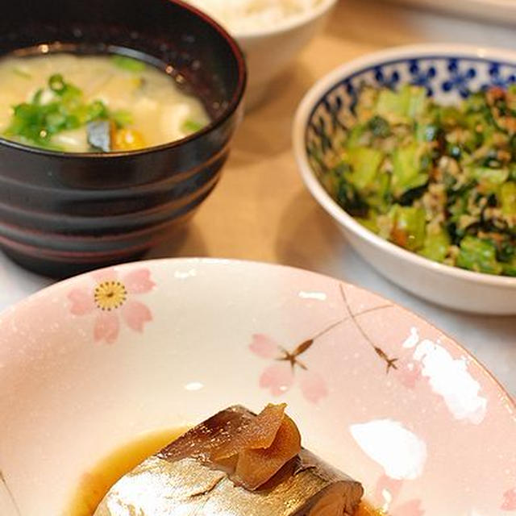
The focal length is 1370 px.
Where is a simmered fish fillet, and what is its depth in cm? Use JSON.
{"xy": [222, 483], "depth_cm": 42.2}
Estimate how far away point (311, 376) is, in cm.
48.0
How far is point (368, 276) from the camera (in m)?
0.56
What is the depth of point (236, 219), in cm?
58.2
